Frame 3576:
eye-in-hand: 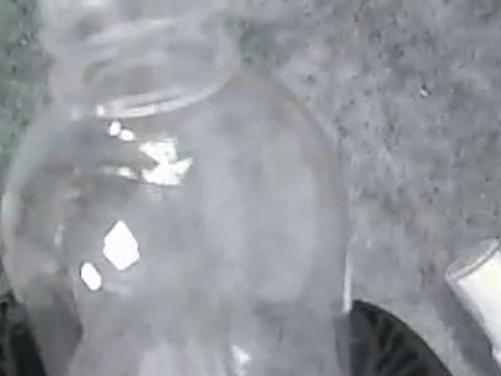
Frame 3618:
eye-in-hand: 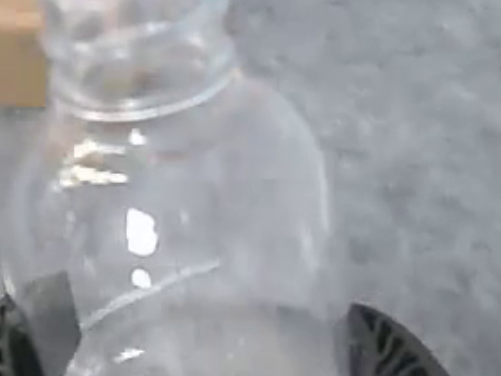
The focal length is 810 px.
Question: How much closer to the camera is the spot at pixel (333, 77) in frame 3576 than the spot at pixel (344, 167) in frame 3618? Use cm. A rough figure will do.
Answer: 8cm

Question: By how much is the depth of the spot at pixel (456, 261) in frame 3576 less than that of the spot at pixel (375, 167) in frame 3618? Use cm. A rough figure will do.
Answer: 8cm

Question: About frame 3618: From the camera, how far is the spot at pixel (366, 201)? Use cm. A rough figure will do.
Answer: 30cm

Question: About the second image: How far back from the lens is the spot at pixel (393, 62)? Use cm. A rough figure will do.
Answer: 33cm

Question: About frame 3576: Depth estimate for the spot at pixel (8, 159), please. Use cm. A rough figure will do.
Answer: 22cm

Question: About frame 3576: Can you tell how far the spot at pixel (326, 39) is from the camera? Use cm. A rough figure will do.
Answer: 22cm

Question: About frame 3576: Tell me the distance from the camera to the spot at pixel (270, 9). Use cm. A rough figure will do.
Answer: 22cm

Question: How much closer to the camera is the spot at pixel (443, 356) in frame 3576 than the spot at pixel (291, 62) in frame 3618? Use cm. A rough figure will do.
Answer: 9cm

